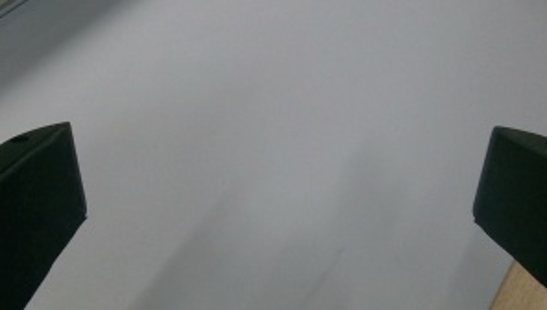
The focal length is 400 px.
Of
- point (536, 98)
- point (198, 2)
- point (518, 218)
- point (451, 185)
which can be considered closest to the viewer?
point (518, 218)

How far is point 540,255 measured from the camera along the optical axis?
0.076 m

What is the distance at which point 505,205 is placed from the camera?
8.4 cm

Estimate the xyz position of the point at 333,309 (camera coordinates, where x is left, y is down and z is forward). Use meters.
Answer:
(-0.018, 0.048, 0.126)

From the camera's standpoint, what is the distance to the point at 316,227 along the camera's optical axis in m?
0.139

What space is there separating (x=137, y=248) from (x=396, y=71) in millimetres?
127

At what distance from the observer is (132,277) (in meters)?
0.129

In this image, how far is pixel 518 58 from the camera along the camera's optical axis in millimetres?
182

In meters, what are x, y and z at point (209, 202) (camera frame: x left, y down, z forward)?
(0.023, 0.017, 0.143)

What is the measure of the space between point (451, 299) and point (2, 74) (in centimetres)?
19.8

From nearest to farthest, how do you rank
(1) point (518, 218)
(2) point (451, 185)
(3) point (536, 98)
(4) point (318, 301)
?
(1) point (518, 218)
(4) point (318, 301)
(2) point (451, 185)
(3) point (536, 98)

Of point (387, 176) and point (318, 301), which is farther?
point (387, 176)

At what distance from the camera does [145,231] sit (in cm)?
13.7

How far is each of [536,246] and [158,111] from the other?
0.133 meters

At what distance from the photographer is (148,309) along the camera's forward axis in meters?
0.124

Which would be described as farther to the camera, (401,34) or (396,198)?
(401,34)

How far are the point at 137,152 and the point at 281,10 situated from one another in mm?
99

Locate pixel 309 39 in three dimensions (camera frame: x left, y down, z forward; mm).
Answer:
(-16, -53, 185)

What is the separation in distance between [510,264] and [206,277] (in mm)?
99

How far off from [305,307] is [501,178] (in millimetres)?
70

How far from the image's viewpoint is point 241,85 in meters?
0.170

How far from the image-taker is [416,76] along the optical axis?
0.175m
